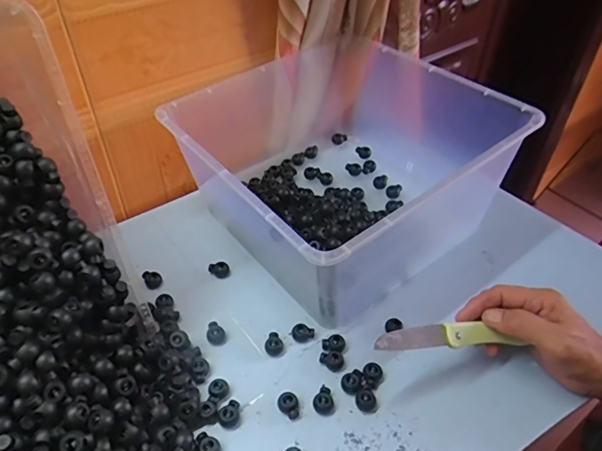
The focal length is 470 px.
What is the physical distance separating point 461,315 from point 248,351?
0.202 metres

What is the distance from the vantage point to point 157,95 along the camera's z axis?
1.816 ft

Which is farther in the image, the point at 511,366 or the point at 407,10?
the point at 407,10

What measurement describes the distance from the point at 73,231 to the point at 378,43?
44.4cm

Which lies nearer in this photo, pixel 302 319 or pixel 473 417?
pixel 473 417

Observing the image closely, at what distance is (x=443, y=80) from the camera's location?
55.5 cm

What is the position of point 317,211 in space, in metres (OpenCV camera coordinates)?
(0.020, -0.017, 0.563)

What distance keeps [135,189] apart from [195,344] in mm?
238

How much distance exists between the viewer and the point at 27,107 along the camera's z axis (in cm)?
43.8

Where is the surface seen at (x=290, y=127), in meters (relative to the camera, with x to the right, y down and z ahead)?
(-0.016, -0.143, 0.692)

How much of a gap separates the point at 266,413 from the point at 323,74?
461 mm

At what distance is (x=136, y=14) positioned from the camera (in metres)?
0.488

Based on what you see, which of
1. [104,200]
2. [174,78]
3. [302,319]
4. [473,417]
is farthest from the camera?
[174,78]

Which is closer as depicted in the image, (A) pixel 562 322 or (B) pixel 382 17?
(A) pixel 562 322

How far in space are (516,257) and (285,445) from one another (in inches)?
15.75

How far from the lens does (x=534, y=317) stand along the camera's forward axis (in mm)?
396

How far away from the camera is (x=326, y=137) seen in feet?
2.371

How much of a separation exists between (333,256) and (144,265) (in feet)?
0.902

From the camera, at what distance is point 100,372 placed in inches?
14.77

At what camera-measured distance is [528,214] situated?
0.608m

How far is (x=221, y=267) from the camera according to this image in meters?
0.530

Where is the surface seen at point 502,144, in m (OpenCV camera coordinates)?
(0.191, -0.077, 0.449)

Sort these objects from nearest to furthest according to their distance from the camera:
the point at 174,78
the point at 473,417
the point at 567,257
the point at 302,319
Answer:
the point at 473,417, the point at 302,319, the point at 174,78, the point at 567,257
